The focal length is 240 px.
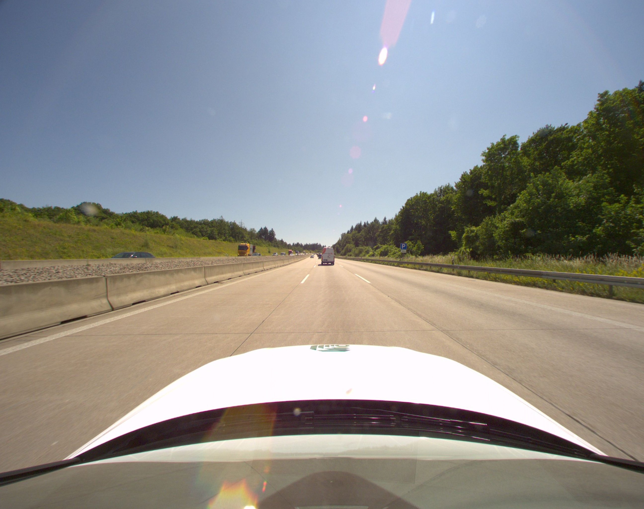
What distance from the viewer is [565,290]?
9.27 meters

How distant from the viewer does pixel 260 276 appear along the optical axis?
1809 cm

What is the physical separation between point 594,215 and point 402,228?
56.5 meters

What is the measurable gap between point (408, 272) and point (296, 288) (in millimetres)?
11900

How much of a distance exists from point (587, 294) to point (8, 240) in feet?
97.7

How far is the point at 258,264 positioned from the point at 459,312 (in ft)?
64.8

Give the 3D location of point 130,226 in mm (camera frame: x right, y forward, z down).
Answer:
(-63331, 77768, -8540)

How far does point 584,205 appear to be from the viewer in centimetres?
1809

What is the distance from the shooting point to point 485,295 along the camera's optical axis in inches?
338

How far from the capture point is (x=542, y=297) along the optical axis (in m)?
8.14

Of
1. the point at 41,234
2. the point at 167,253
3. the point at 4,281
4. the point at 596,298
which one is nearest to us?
the point at 4,281

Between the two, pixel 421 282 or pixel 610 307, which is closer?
pixel 610 307

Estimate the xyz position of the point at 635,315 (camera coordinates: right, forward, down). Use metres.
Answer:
(7.36, 5.74, 1.46)

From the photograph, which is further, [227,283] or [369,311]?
[227,283]

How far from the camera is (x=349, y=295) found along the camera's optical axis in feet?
30.1

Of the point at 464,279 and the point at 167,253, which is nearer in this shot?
the point at 464,279

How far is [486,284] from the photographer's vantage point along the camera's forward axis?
11.9 metres

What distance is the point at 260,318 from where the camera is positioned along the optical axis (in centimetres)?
590

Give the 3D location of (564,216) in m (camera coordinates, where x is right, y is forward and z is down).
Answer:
(17.70, 17.93, -2.72)

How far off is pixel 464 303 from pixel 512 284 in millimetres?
6544

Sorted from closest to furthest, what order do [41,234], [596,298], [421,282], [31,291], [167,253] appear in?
[31,291] → [596,298] → [421,282] → [41,234] → [167,253]

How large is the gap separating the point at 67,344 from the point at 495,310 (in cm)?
927

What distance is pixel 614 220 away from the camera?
16421 millimetres
